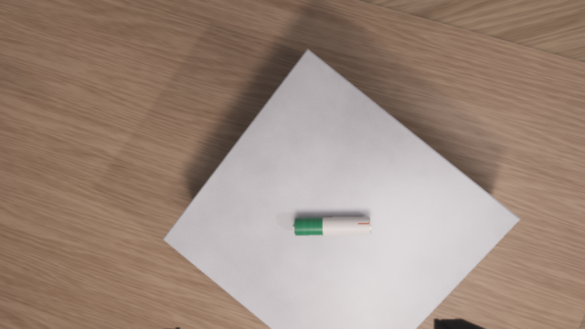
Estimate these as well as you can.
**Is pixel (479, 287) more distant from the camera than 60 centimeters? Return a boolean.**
False

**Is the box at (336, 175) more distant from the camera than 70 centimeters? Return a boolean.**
False

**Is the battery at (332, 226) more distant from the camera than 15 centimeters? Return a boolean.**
True

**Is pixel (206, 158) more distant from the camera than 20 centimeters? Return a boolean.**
True

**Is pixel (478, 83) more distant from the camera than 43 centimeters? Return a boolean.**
False

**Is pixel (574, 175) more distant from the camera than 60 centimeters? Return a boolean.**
False

